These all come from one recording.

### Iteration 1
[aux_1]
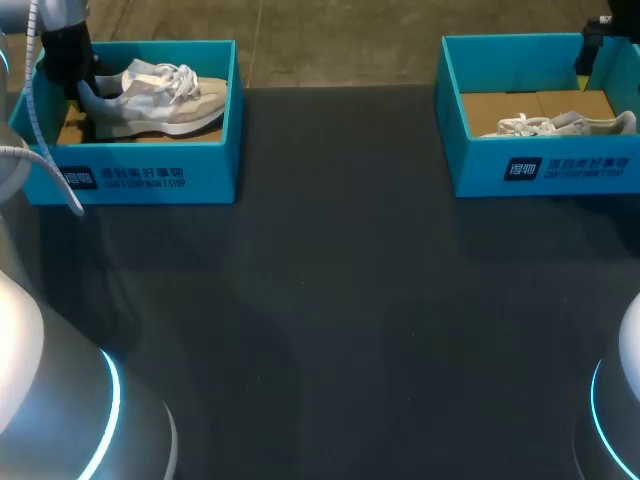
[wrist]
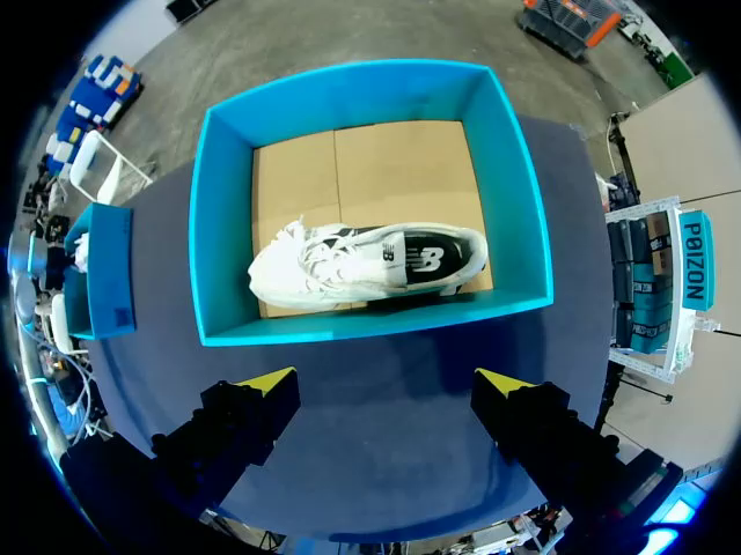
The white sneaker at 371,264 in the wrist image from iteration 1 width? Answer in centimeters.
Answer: 7.6 centimetres

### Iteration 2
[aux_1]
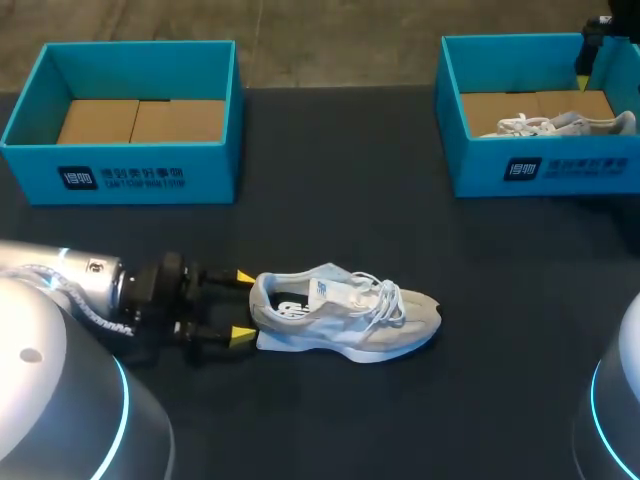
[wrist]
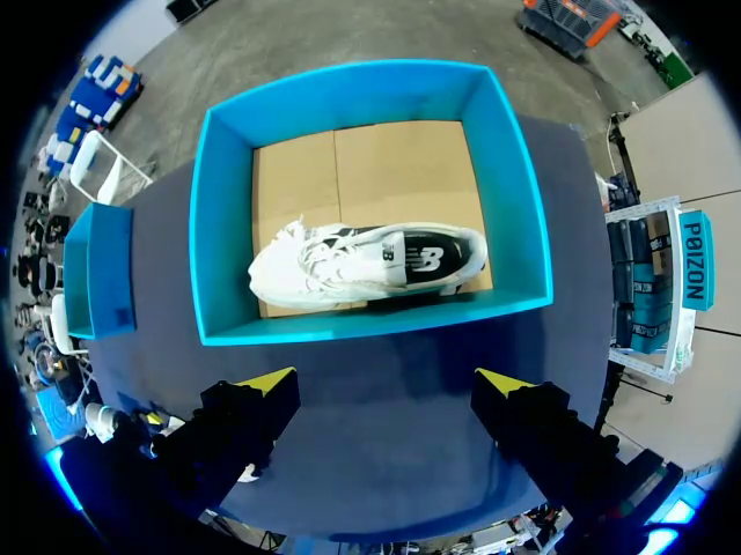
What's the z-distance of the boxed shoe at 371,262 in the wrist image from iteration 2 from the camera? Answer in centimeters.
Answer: 23.8 centimetres
